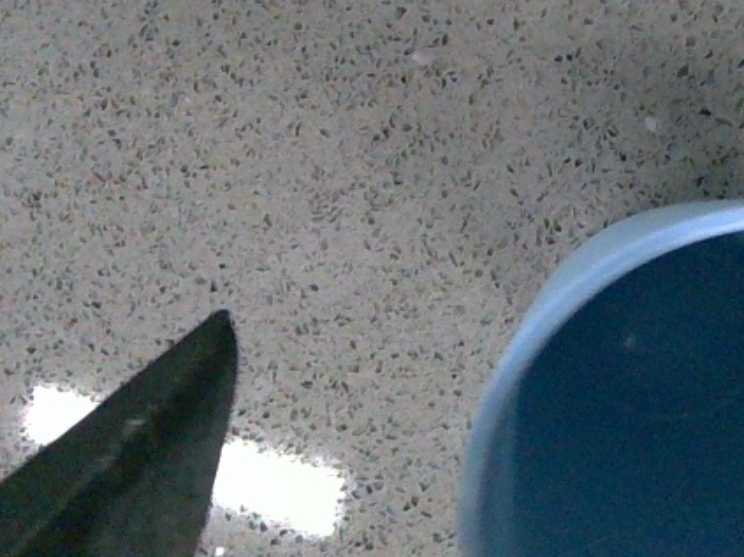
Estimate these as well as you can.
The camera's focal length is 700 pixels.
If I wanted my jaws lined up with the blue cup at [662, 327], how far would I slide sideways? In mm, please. right: 46
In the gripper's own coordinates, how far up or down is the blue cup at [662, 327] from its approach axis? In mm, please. down: 47
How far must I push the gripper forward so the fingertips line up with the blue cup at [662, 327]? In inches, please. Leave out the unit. 2.2
